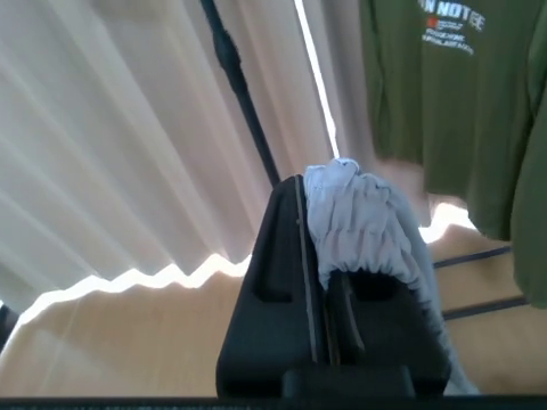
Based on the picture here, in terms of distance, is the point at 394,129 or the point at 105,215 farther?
the point at 105,215

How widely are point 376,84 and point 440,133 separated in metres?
0.21

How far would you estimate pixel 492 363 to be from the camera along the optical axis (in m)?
0.89

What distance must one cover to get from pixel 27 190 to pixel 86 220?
0.18 metres

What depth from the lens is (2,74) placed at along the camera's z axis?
83.5 centimetres

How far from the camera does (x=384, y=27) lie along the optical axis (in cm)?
69.6

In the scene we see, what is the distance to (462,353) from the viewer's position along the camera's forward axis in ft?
3.03

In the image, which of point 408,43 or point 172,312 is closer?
point 408,43

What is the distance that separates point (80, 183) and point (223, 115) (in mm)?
501

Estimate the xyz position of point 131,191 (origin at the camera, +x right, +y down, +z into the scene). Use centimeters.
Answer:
(-42.1, -4.0, 110.0)

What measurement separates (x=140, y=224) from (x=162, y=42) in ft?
2.00

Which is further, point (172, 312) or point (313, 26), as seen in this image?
point (172, 312)

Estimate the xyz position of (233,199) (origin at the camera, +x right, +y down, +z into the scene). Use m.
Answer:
(-0.128, -0.018, 1.155)

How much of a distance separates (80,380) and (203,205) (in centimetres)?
74.3

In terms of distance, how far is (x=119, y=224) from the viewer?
1201mm

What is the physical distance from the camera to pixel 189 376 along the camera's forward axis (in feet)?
3.70

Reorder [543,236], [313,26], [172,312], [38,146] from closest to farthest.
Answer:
[543,236]
[313,26]
[38,146]
[172,312]

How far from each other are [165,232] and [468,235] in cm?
96.9

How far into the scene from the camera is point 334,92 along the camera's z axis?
83.5 centimetres

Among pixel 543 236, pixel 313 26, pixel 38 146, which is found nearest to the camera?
pixel 543 236

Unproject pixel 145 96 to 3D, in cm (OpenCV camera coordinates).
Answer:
(-29.7, -25.2, 85.6)

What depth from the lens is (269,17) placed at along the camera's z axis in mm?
739

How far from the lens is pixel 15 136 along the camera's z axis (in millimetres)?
951
